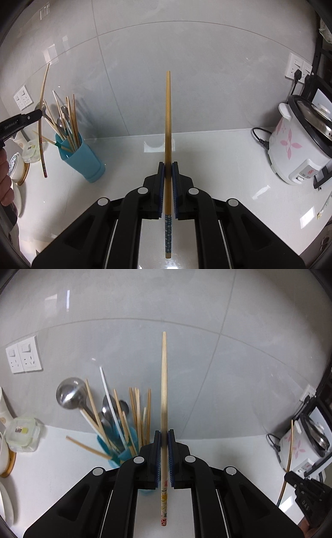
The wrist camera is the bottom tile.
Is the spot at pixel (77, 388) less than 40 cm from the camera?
Yes.
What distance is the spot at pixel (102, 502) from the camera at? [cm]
About 4.7 cm.
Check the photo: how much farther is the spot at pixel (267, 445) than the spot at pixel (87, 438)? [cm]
About 9.1 cm.
